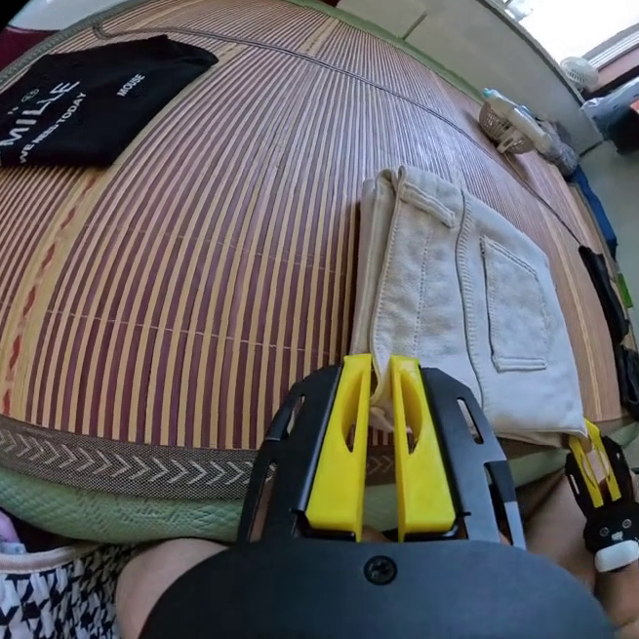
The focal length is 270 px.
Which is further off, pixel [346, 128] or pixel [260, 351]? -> Pixel [346, 128].
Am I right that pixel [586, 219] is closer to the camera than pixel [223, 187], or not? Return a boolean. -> False
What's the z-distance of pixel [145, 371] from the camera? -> 211 millimeters.
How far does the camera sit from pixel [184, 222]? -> 273 millimeters.
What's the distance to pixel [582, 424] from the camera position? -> 323 millimeters.
